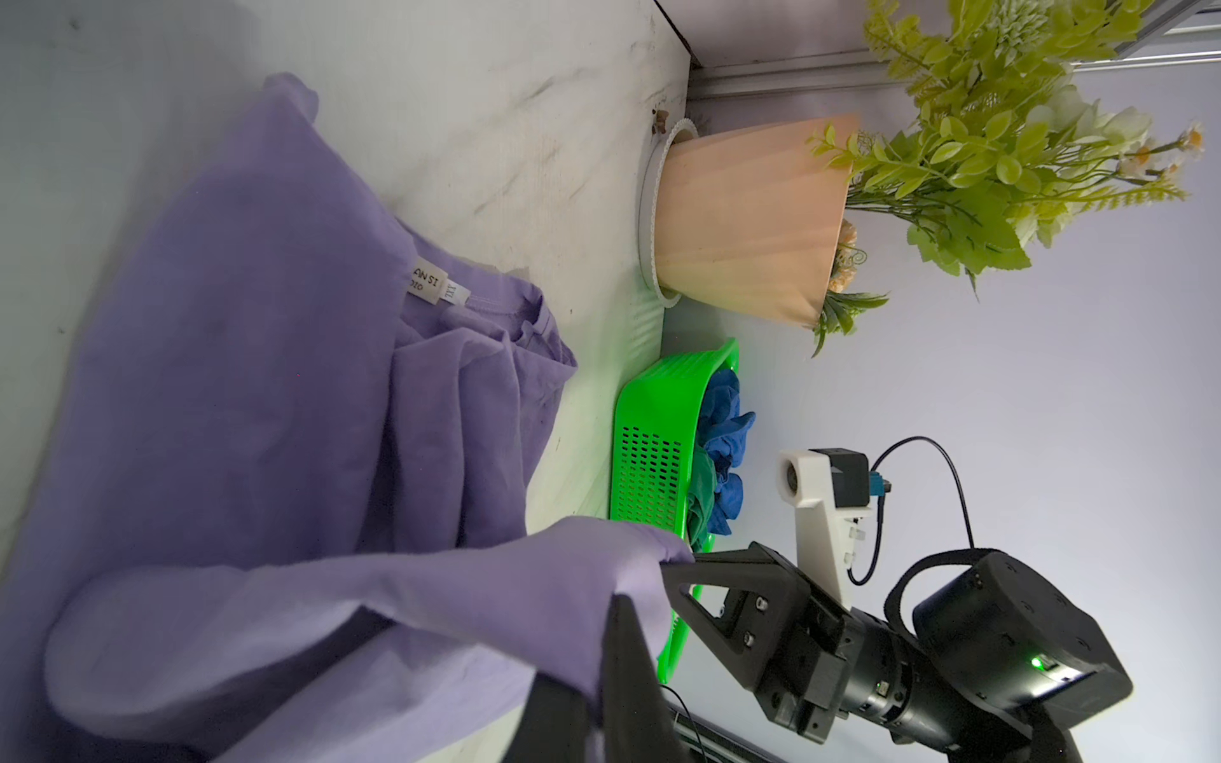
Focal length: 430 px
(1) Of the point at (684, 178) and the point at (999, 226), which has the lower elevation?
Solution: the point at (684, 178)
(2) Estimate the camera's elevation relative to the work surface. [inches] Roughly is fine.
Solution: roughly 7 in
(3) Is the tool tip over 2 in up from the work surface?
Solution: yep
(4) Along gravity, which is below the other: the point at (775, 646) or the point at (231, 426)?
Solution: the point at (231, 426)
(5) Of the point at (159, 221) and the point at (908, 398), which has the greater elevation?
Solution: the point at (908, 398)
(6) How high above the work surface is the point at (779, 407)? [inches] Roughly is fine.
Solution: roughly 6 in
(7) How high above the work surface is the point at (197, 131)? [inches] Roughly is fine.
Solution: roughly 0 in
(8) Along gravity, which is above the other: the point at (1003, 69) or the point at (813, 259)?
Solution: the point at (1003, 69)
